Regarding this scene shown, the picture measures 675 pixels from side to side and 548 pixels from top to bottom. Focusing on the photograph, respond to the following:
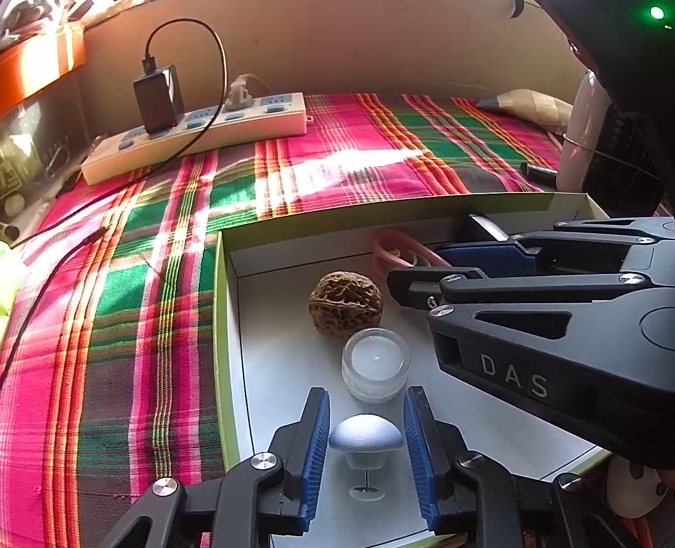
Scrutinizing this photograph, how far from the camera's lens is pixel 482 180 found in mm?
249

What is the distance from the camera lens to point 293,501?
6.4 centimetres

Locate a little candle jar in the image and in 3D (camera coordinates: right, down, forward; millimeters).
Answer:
[376,364], at (15, 34, 123)

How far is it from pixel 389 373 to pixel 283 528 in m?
0.07

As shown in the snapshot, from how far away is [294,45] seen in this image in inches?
15.81

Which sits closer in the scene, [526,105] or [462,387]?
[462,387]

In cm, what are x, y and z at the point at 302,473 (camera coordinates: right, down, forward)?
(-0.9, 4.9, 7.1)

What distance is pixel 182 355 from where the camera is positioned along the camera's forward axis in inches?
5.81

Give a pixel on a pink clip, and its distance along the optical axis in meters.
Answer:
[397, 251], 0.166 meters

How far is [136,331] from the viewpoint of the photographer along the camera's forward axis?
6.18 inches

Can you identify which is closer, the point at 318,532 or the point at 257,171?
the point at 318,532

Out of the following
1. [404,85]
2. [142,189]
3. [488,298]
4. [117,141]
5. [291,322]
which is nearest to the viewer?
[488,298]

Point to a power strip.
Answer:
(192, 132)

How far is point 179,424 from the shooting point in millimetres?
123

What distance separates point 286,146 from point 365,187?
101 millimetres

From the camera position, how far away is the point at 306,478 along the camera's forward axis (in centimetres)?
7.0

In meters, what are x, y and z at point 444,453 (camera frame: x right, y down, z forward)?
(0.028, 0.047, 0.075)

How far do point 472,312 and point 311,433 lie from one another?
0.186ft

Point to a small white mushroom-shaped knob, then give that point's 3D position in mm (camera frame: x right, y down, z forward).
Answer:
(365, 439), at (8, 53, 97)

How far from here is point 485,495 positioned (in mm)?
57

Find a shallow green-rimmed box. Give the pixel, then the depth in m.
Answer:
[220, 356], 0.111 m

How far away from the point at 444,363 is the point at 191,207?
215 millimetres

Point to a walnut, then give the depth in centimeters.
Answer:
(346, 307), 13.3 centimeters
